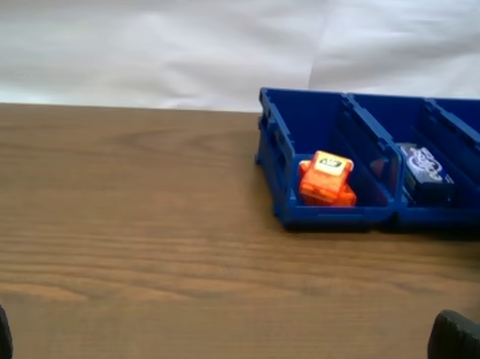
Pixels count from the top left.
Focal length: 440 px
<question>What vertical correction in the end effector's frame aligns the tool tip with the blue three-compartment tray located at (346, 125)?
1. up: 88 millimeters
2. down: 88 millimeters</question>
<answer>2</answer>
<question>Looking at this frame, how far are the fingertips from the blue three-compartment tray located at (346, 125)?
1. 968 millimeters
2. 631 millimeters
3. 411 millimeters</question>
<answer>3</answer>
